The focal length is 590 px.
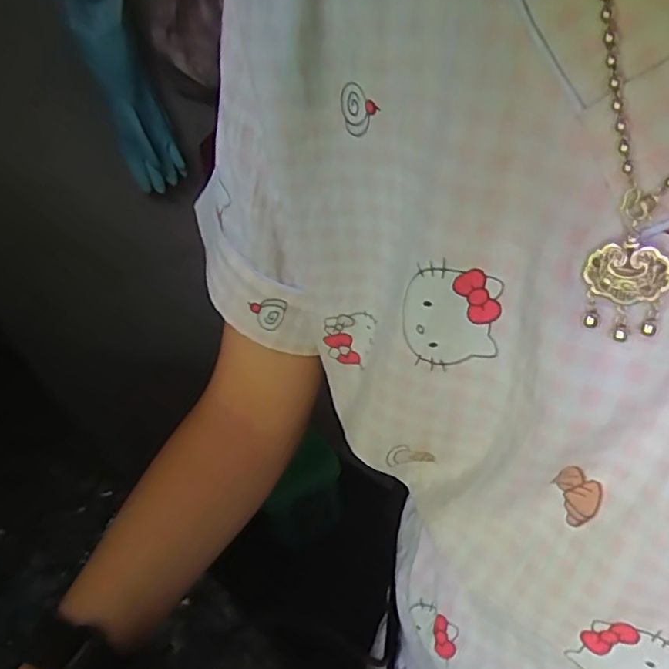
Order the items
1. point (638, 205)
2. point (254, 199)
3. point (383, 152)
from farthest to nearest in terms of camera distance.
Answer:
point (254, 199)
point (383, 152)
point (638, 205)

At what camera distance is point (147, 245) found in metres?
1.319

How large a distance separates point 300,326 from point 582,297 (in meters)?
0.164

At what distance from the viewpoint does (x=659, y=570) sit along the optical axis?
0.642ft

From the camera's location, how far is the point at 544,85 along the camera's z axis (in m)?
0.172

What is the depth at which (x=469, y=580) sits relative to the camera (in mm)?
262

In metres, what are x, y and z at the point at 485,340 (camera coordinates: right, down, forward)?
(0.057, 0.002, 0.218)

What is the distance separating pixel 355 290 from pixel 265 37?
0.115m

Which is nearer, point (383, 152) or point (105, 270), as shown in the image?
point (383, 152)

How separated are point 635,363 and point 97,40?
1162 millimetres

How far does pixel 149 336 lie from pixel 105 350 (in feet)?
0.381

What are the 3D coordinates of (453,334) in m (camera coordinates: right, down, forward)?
(0.045, 0.000, 0.222)

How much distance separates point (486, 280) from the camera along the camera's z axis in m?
0.207

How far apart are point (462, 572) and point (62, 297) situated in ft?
3.678

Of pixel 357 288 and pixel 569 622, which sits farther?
pixel 357 288

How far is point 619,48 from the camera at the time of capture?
154mm

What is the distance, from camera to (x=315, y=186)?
0.257 metres

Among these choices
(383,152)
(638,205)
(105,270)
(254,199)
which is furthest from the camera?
(105,270)

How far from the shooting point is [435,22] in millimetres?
195

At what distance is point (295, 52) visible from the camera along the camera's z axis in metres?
0.227

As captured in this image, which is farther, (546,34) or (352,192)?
(352,192)

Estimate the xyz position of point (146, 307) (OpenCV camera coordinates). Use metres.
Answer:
(-0.433, -0.061, 1.372)

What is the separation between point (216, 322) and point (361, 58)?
1273 millimetres
